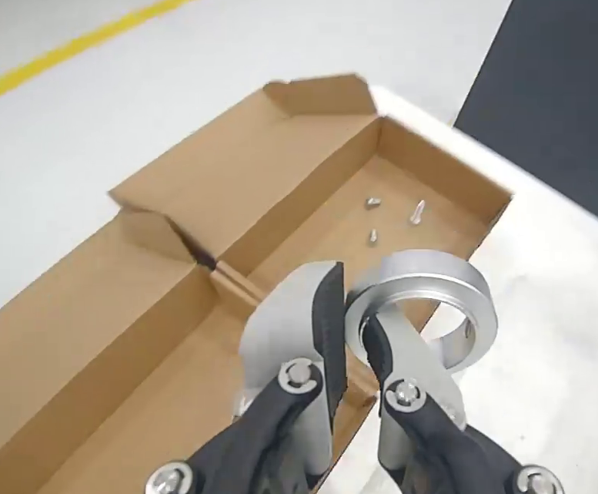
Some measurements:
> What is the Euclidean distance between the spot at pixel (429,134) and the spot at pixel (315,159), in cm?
23.7 centimeters.
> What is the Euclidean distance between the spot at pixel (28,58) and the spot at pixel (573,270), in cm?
217.4 centimeters.
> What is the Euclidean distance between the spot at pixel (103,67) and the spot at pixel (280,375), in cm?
202.2 centimeters.
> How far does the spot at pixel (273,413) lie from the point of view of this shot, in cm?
7.6 centimeters.
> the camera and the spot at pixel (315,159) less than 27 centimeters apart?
No.
